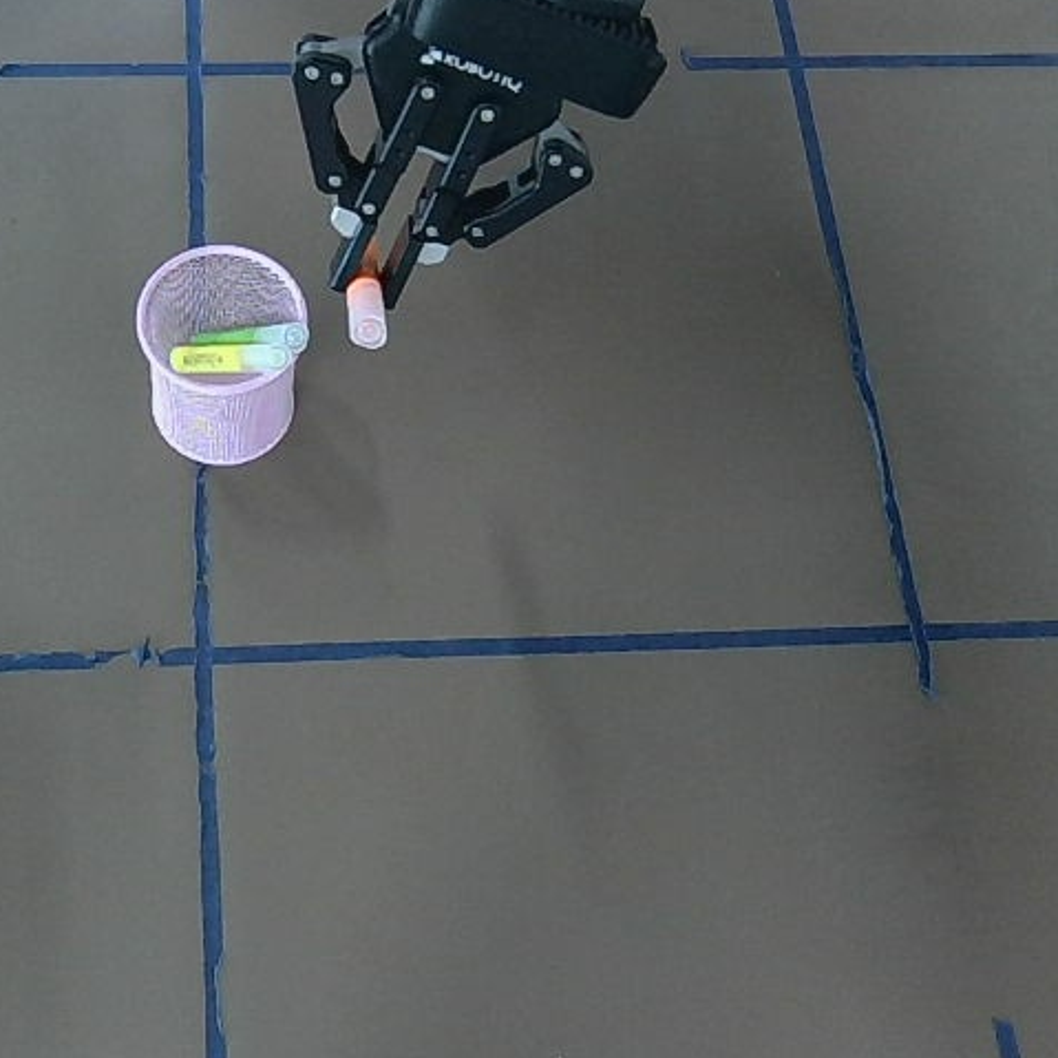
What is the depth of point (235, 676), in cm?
83.0
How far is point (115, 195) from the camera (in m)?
0.956
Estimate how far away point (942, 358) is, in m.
0.929
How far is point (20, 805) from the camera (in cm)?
80.3
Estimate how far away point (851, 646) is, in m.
0.852
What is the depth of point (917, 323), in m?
0.940
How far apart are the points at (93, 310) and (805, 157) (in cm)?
46.8
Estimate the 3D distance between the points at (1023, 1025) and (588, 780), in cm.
24.7
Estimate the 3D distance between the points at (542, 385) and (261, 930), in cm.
35.7
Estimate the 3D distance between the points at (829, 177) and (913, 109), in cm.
8.6
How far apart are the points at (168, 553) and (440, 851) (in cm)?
22.1
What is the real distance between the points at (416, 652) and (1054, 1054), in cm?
37.8
